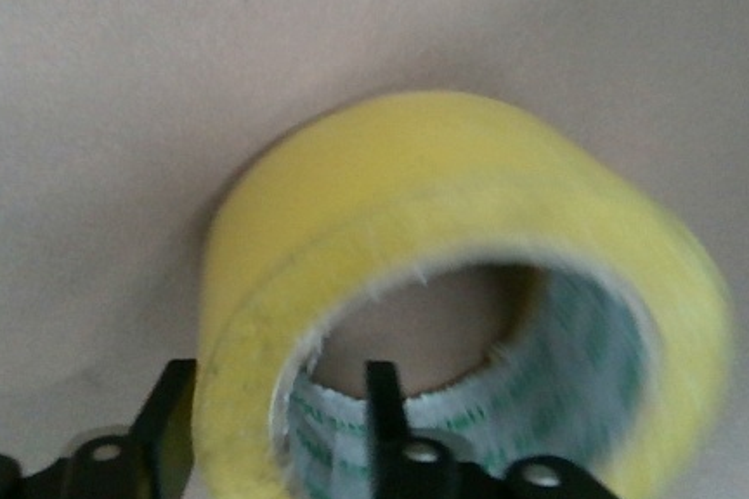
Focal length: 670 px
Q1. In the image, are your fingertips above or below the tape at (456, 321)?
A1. Below

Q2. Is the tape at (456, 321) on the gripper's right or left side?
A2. right

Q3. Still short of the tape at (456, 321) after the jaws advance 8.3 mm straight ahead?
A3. Yes

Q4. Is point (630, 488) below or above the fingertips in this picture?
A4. Below

